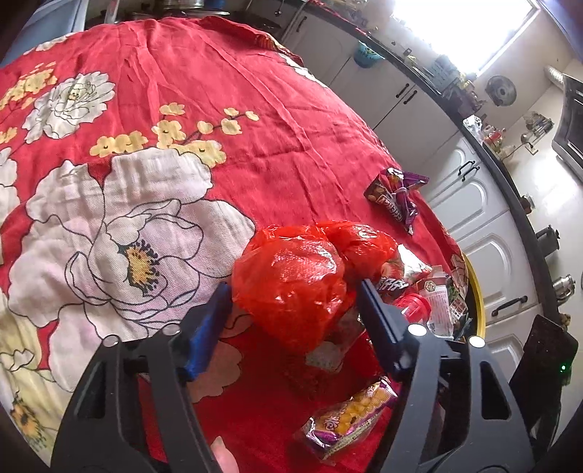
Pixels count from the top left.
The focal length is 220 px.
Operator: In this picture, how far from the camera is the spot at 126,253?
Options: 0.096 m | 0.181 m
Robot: 0.096 m
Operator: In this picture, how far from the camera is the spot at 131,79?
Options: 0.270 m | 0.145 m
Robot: 0.145 m
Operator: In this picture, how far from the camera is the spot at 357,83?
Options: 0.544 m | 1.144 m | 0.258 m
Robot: 1.144 m
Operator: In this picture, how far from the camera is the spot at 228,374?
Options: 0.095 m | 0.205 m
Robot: 0.095 m
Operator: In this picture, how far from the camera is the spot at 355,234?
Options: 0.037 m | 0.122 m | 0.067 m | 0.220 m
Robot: 0.122 m
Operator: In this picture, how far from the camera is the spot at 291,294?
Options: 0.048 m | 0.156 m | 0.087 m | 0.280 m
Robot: 0.087 m
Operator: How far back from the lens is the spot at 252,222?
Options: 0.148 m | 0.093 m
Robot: 0.148 m
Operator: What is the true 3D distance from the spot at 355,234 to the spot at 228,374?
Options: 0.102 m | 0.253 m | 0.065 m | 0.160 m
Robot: 0.102 m
